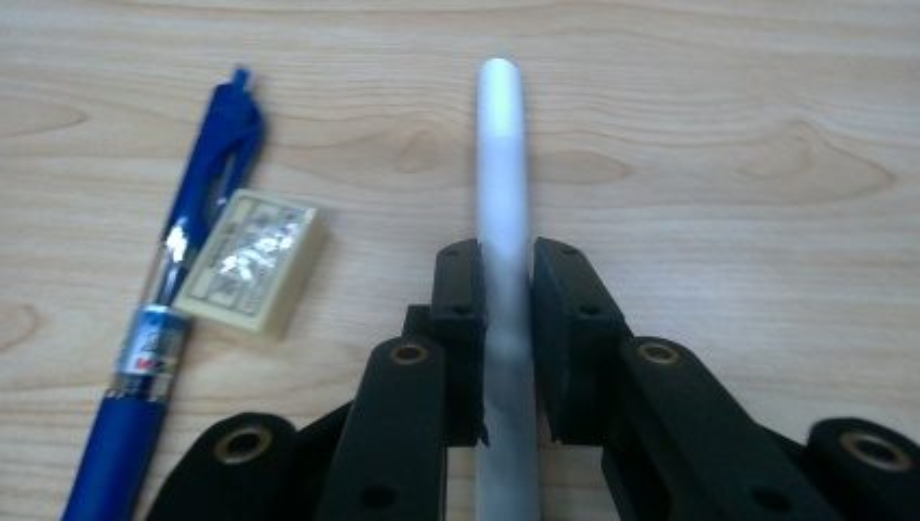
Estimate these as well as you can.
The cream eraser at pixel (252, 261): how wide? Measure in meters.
0.024
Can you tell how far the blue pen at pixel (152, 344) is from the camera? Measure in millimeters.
103
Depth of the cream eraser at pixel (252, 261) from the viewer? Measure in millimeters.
107
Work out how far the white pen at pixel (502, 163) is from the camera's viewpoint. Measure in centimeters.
10.9
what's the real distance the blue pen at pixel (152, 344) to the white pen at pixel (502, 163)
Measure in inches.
3.4
